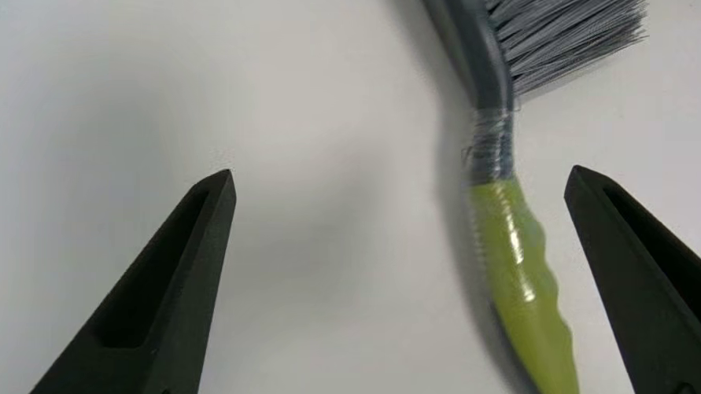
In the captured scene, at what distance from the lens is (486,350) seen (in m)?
0.23

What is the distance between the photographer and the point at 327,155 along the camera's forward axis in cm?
24.8

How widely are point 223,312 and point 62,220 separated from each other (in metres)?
0.10

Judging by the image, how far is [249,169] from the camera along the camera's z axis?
0.25 m

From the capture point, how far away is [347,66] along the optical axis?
0.25 meters

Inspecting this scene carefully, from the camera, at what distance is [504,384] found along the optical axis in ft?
0.75

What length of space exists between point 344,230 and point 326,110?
0.195 feet

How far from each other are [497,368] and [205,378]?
5.52 inches

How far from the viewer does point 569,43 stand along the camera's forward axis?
209 mm

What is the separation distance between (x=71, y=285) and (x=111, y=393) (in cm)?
22.3

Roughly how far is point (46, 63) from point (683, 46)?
1.035 feet

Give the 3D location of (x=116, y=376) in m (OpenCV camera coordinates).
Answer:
(-0.032, 0.024, 0.069)

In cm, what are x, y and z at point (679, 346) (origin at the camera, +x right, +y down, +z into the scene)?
(5.2, 2.4, 7.7)

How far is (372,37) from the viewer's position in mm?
249

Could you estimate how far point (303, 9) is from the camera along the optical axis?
0.835 feet

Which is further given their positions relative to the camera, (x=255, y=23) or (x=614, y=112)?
(x=255, y=23)

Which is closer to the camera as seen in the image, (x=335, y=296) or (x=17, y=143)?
(x=335, y=296)

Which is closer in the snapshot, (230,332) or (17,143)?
(230,332)

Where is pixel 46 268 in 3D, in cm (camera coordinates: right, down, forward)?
(-15.6, 3.7, 26.2)

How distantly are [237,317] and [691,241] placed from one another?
0.706 ft

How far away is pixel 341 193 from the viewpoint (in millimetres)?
246
